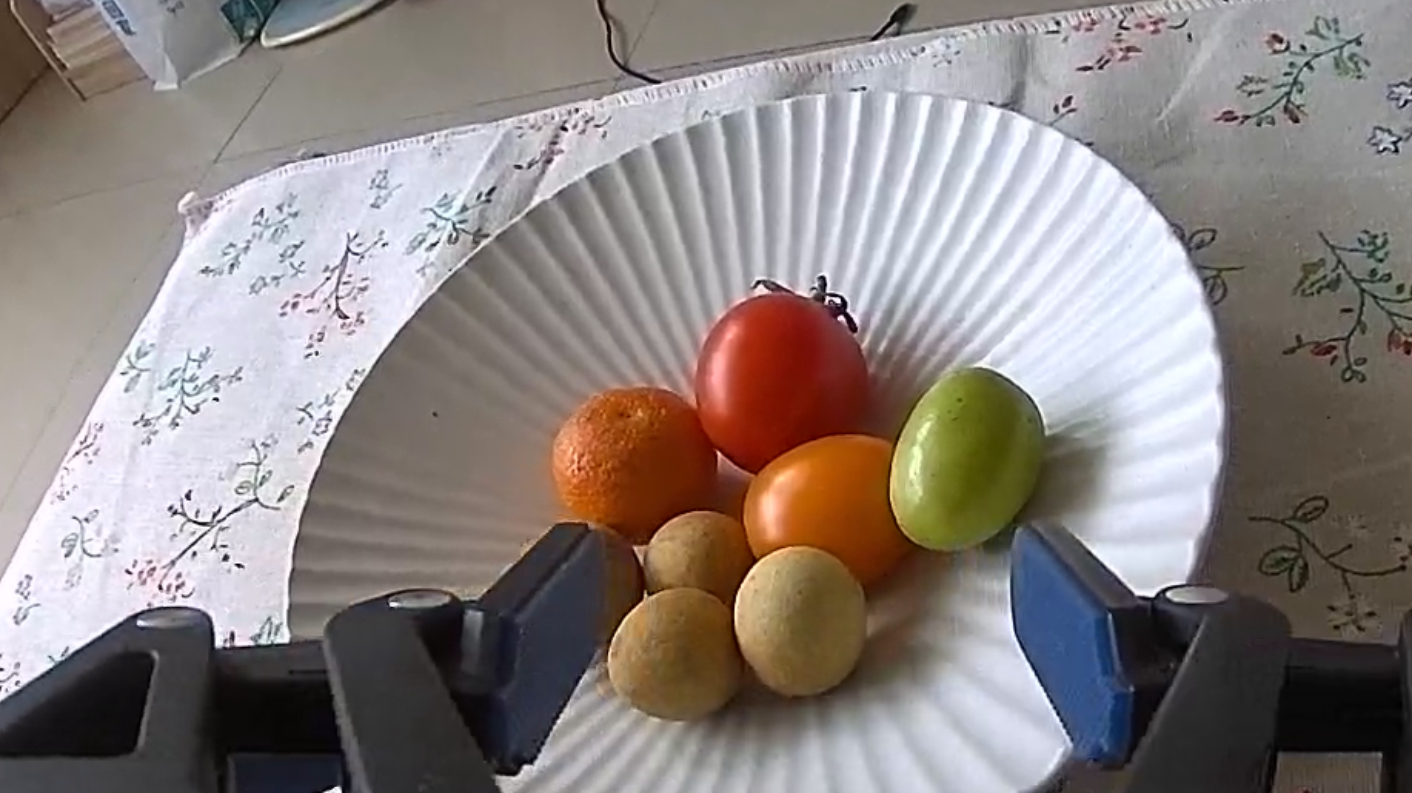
closest between the white ribbed plate and the green fruit seen at (973,439)	green fruit
width of the green fruit seen at (973,439) (m)	0.027
lens-to-red tomato seen at (778,370) distance (m)	0.241
